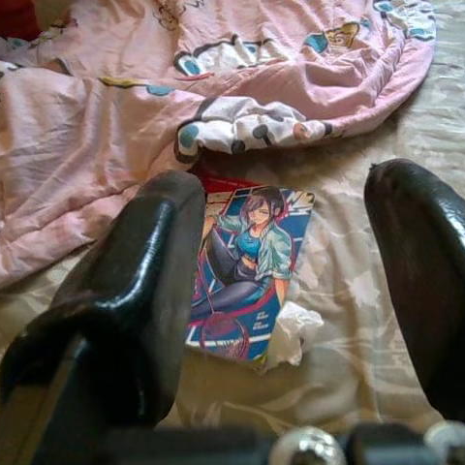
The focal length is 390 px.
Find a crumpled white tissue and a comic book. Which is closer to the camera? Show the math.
Crumpled white tissue: pixel (289, 334), depth ≈ 32.3 cm
Comic book: pixel (250, 266), depth ≈ 39.3 cm
Depths: 32.3 < 39.3
Closer to the camera: crumpled white tissue
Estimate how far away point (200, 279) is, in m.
0.38
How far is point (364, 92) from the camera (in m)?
0.53
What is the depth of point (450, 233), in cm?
6.4
